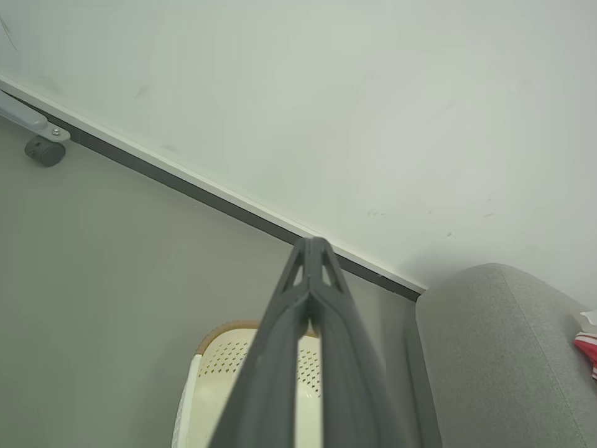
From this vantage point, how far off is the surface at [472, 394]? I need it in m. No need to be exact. 0.49 m.
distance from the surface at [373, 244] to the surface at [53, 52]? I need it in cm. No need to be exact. 79 cm.
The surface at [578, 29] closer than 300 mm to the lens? No.
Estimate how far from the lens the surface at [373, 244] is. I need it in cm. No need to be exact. 77 cm.
